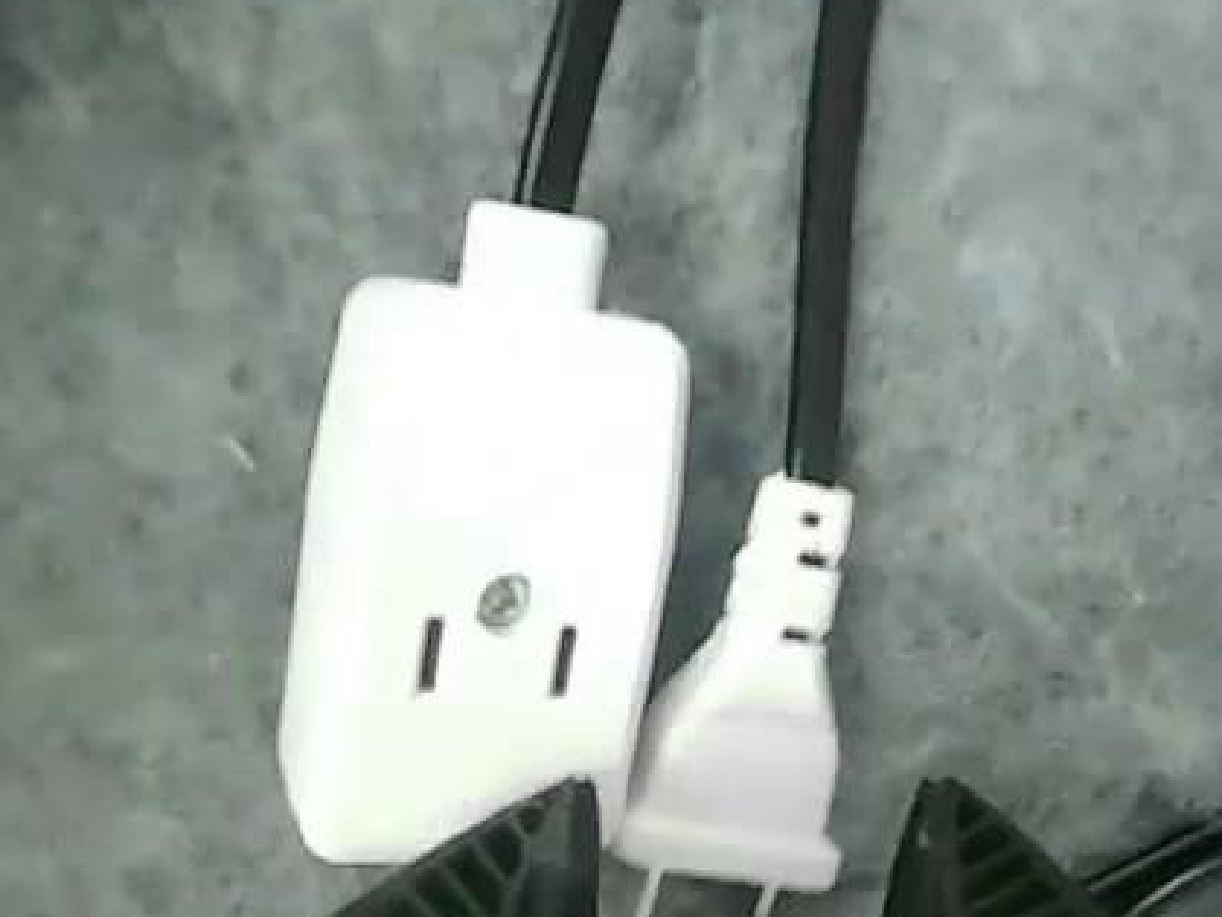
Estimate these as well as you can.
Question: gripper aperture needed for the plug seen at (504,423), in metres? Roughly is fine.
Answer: 0.03

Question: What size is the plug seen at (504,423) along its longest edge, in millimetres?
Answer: 53

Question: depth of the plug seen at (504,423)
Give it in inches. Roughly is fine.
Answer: 4

